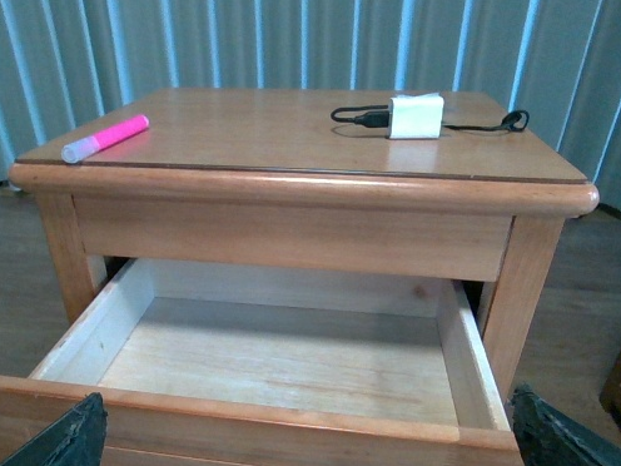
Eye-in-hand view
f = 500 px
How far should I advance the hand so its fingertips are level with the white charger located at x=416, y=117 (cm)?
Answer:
41.1 cm
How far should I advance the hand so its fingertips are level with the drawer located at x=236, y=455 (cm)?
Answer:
14.4 cm
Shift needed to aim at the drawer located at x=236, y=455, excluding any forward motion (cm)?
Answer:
Left 2.4 cm and down 17.5 cm
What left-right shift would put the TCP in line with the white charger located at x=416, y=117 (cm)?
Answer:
Right 13.7 cm
